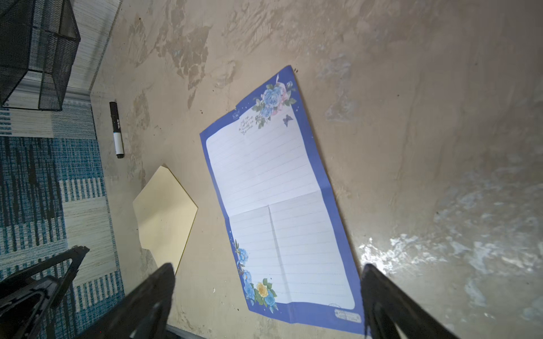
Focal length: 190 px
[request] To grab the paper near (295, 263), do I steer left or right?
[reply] right
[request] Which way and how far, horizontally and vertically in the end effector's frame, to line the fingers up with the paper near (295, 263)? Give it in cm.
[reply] 2.9 centimeters to the right, 10.0 centimeters down
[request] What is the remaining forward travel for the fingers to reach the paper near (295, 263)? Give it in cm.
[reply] 8.7 centimeters
